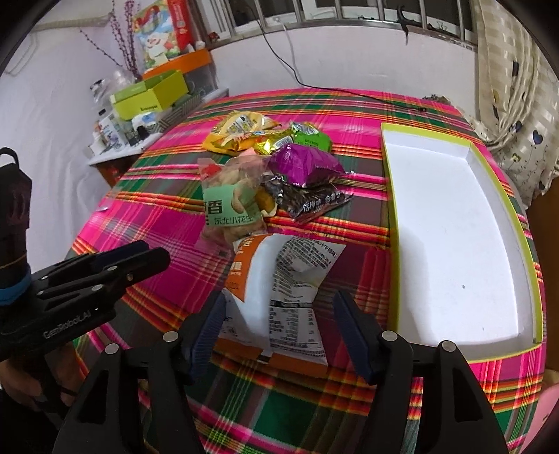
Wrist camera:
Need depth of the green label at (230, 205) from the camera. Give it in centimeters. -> 16.3 centimeters or so.
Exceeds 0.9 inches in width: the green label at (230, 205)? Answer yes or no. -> yes
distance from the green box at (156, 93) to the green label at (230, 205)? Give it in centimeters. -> That's roughly 60.9 centimeters.
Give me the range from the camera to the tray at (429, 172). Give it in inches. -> The tray at (429, 172) sits about 8.3 inches away.
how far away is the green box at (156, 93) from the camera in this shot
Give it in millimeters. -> Depth: 463 millimeters.
